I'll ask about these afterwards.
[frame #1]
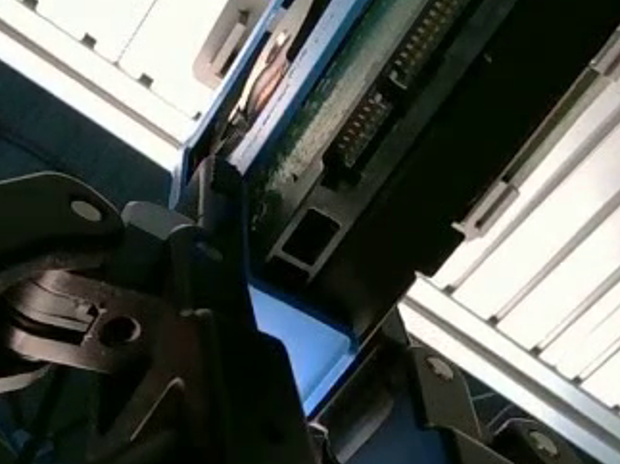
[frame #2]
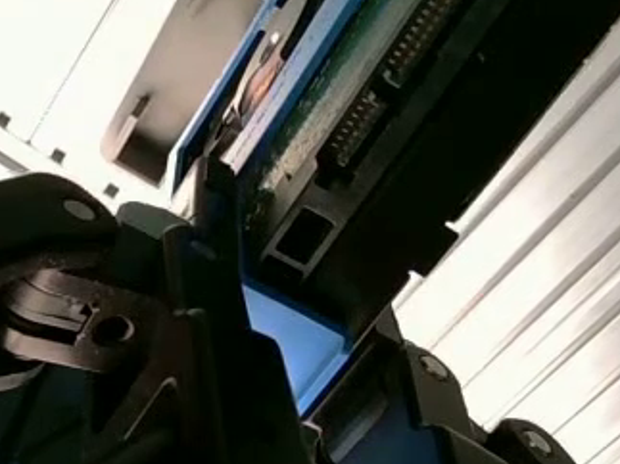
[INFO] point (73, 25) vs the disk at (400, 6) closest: The disk at (400, 6).
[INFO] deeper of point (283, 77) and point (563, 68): Point (283, 77).
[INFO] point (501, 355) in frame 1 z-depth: 54.1 cm.
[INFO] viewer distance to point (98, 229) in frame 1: 11.1 cm.
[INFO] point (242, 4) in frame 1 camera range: 43.2 cm.
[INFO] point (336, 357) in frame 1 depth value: 13.6 cm.
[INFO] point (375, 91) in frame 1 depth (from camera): 12.8 cm.
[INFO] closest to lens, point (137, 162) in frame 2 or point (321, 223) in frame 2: Point (321, 223) in frame 2.
